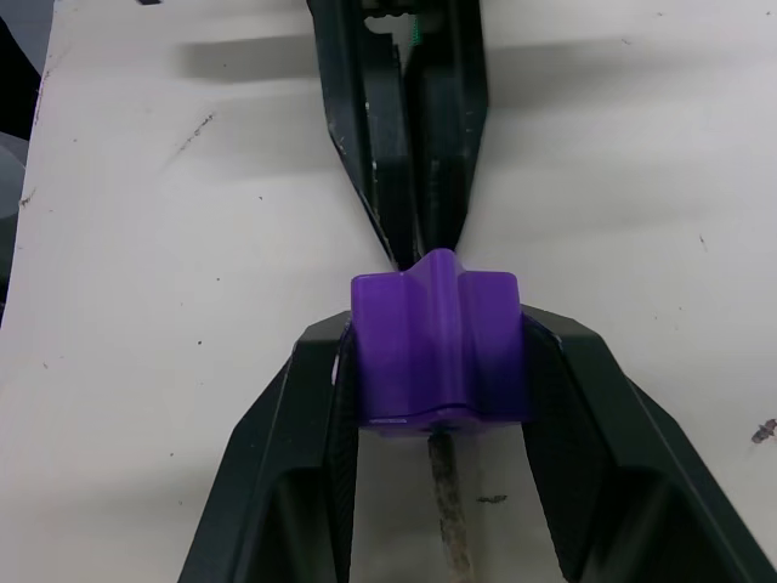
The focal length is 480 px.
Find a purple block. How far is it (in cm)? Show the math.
Location: (435, 324)
Edge pixels: (356, 345), (521, 333)
Size in pixels = sqrt((521 - 356)^2 + (345 - 333)^2) = 165 px
Physical size: about 2.9 cm
Distance = focal length * physical size / size in pixels = 480 * 2.9 / 165 = 8.4 cm
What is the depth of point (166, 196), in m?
0.12
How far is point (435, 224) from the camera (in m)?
0.10
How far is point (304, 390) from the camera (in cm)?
6.7
